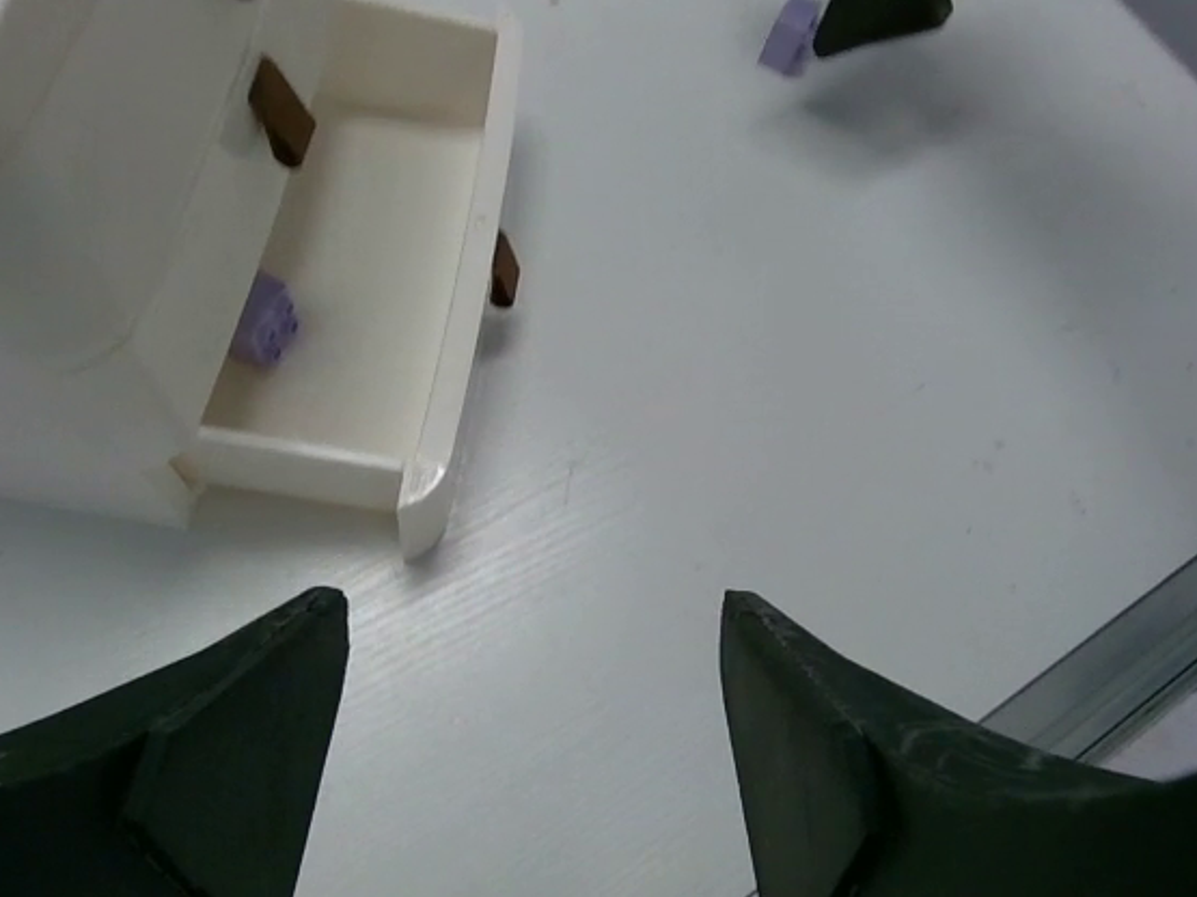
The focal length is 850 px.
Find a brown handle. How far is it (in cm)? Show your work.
Location: (277, 104)
Edges: (254, 74), (306, 156)
Size in the image = sqrt((306 - 254)**2 + (156 - 74)**2) = 97 px
True size ~ 3.5 cm
Distance = focal length * true size / size in the image = 850 * 3.5 / 97 = 30.7 cm
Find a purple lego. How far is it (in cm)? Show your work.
Location: (266, 326)
Edges: (254, 363), (284, 282)
Size in the image = sqrt((284 - 254)**2 + (363 - 282)**2) = 86 px
True size ~ 4.0 cm
Distance = focal length * true size / size in the image = 850 * 4.0 / 86 = 39.5 cm
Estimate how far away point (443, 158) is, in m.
0.470
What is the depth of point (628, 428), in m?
0.433
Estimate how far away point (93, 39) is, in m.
0.198
